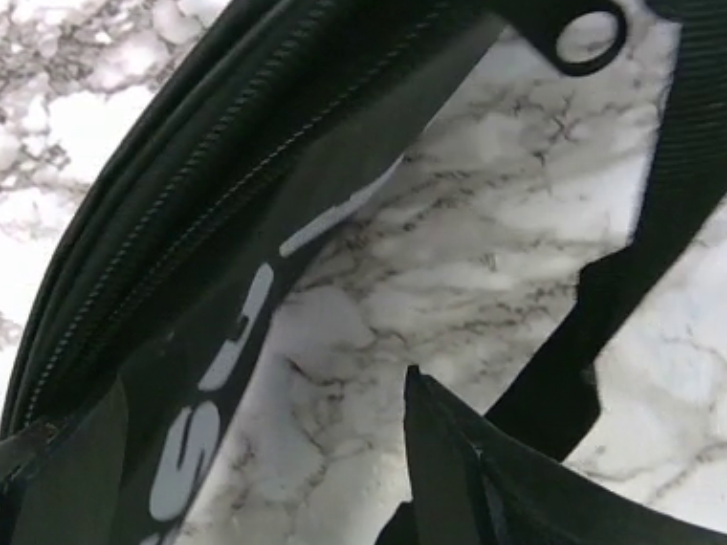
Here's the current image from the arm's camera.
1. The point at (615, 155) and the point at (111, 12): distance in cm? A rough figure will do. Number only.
22
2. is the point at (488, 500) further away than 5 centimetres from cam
yes
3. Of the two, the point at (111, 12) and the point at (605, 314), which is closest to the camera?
point at (605, 314)
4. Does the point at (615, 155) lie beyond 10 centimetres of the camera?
yes
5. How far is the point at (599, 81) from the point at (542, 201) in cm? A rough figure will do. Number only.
5
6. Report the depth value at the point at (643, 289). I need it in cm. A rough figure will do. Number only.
27
